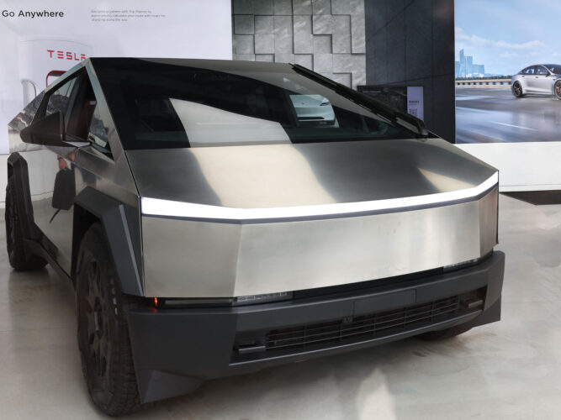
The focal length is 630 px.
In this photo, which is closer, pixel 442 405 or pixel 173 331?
pixel 173 331

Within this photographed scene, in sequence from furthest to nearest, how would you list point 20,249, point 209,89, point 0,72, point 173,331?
point 0,72 > point 20,249 > point 209,89 > point 173,331

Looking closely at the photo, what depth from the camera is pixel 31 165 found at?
3157 millimetres

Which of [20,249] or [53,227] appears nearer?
[53,227]

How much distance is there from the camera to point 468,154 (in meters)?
2.44

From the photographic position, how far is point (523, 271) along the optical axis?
3.89 meters

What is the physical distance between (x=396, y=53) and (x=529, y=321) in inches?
227

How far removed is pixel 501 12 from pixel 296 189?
7.25 m

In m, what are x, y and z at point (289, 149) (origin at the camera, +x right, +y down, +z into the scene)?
(0.03, -0.20, 2.09)

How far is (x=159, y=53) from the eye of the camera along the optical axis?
7.59 meters

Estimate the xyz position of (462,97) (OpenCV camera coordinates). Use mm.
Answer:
(2331, -1441, 8083)

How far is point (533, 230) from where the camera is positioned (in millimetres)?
5269

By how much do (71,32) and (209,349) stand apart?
21.5 ft

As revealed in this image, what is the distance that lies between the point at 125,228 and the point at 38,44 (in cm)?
633

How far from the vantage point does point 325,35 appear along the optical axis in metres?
7.87

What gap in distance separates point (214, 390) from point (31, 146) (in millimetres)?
1649

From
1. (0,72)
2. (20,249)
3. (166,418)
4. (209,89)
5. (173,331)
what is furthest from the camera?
(0,72)

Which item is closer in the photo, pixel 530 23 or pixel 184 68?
pixel 184 68

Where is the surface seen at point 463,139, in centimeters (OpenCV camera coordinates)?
(238, -91, 819)

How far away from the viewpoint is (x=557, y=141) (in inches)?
328

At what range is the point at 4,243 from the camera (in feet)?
16.9

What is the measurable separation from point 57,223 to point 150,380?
3.63ft

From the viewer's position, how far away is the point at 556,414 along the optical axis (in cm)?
202
